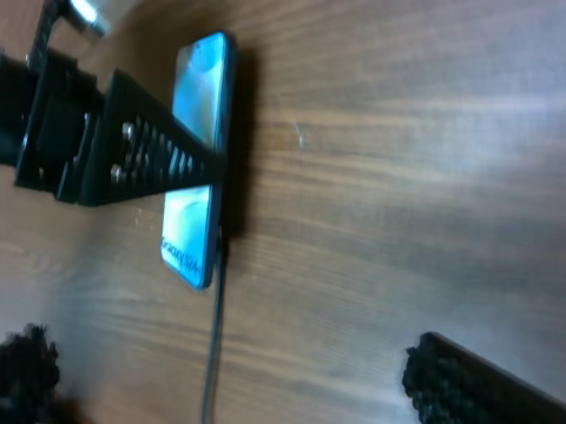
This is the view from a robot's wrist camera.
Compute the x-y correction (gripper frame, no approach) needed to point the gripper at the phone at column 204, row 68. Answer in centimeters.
Shift 2.2 cm to the left and 5.3 cm up.
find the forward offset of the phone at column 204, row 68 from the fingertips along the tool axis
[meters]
0.177 m more.
